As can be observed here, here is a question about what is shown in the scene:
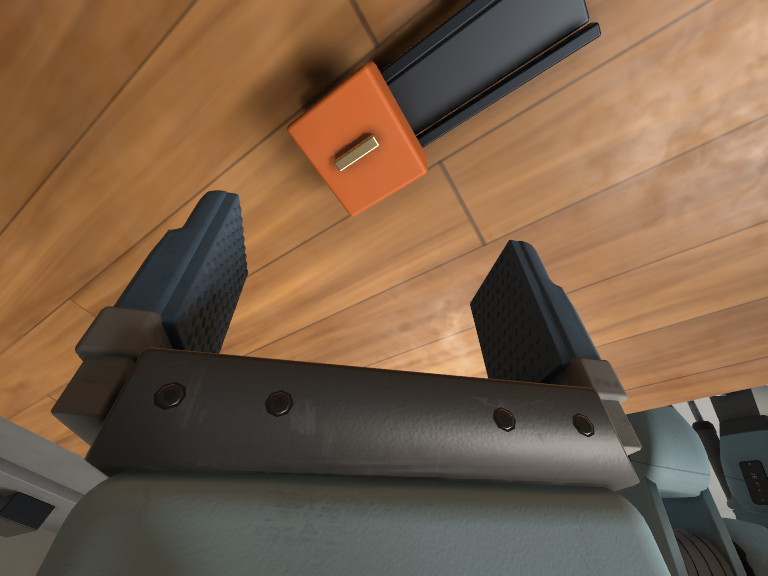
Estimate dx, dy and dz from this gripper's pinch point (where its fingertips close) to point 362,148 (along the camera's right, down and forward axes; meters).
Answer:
(-0.012, -0.096, 0.131)

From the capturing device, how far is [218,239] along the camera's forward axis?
9.5 centimetres

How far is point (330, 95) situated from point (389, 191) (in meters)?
0.08

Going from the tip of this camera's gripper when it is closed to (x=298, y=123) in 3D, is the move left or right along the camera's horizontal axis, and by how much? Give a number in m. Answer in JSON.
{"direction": "left", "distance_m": 0.062}

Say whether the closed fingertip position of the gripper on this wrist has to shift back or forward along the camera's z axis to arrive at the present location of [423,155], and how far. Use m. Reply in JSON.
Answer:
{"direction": "forward", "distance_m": 0.157}

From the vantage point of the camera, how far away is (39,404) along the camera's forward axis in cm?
72.5

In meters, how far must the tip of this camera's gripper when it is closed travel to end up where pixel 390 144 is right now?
0.17

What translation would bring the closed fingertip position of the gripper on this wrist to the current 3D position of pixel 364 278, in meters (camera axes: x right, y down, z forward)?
(-0.021, 0.000, 0.303)

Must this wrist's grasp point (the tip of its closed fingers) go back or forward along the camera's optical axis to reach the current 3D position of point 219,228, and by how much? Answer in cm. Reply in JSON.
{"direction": "back", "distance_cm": 3.4}

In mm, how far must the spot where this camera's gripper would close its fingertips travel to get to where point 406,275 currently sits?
295

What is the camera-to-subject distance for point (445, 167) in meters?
0.34

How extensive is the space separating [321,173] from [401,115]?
8.0 cm

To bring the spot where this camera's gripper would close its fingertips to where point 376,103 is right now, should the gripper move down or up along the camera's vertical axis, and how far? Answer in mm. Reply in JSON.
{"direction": "up", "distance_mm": 124}

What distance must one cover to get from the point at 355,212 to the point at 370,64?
11.2cm

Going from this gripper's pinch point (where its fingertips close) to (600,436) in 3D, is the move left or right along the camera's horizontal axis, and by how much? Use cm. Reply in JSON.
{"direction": "right", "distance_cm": 4.8}

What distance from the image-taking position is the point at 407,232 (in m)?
0.39

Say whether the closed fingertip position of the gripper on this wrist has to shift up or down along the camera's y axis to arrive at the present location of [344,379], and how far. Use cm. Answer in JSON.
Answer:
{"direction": "down", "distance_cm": 3.0}

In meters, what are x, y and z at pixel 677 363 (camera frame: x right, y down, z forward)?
(0.401, 0.103, 0.464)

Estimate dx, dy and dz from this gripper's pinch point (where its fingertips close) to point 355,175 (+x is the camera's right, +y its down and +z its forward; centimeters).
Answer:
(-2.0, -8.2, 15.2)

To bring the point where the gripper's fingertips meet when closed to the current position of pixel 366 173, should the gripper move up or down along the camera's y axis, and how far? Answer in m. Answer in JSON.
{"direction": "up", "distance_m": 0.083}
